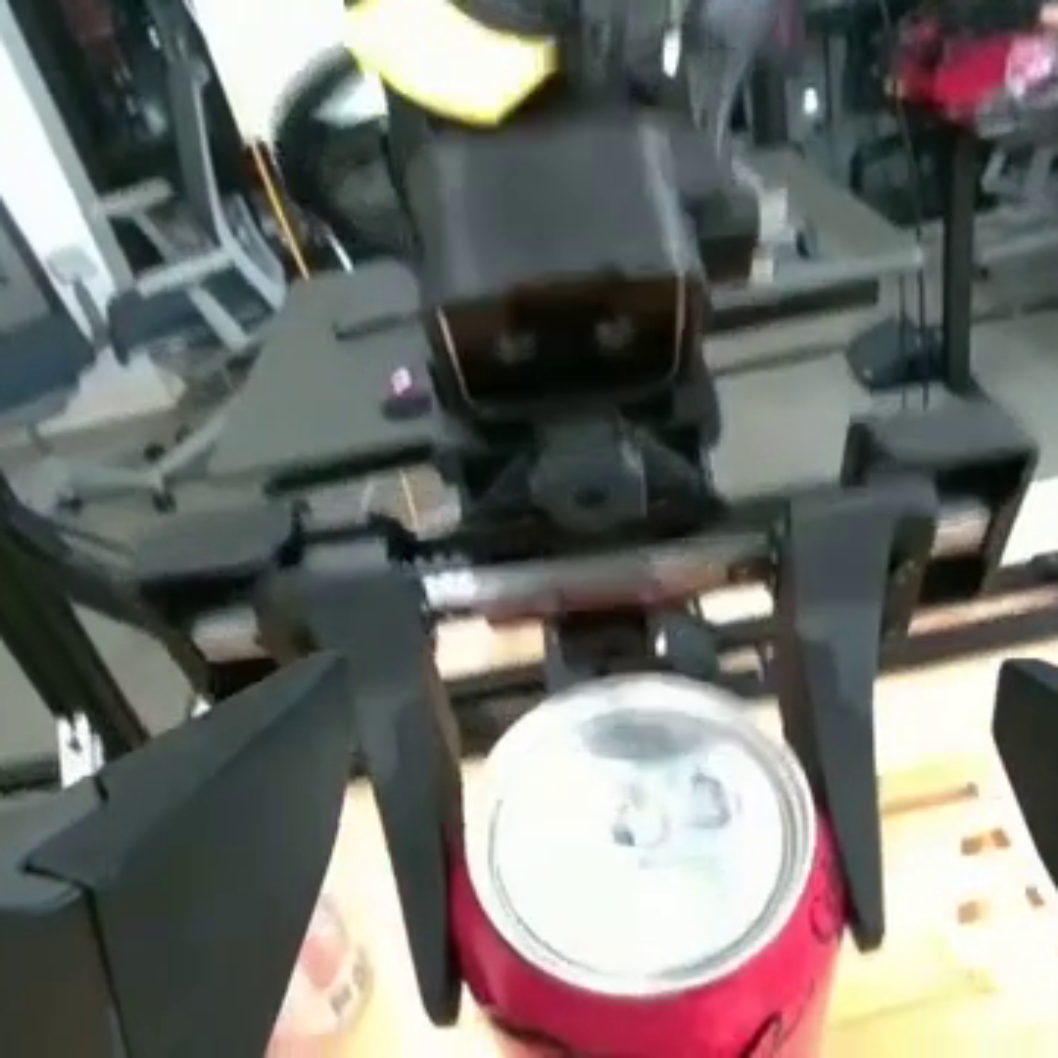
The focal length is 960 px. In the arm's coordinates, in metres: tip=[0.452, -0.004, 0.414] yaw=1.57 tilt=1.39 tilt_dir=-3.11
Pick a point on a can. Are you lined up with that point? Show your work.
Can: at (645, 871)
Where the gripper would land if lowered vertically: (742, 949)
Gap right in the picture ≈ -0.013 m
Gap up in the picture ≈ 0.012 m
Picture right, in the arm's axes = (cos(yaw), sin(yaw)) = (cos(1.57), sin(1.57)) = (0.001, 1.000)
Picture up, in the arm's axes = (-sin(yaw), cos(yaw)) = (-1.000, 0.001)
Move = gap right * picture right + gap up * picture up = -0.013 * (0.001, 1.000) + 0.012 * (-1.000, 0.001) = (-0.012, -0.013) m
New position = tip + move = (0.452, -0.004) + (-0.012, -0.013) = (0.440, -0.017) m
Length of the move = sqrt((-0.012)^2 + (-0.013)^2) = 0.018 m
Lined up (within 0.02 m)? 0.018 < 0.02, so yes
